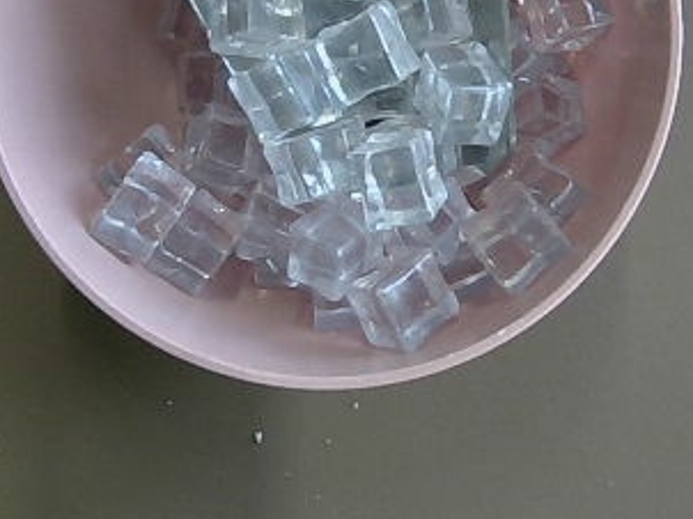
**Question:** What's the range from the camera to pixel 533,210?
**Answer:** roughly 31.1 cm

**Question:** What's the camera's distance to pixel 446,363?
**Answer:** roughly 29.6 cm

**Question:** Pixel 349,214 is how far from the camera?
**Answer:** roughly 31.0 cm

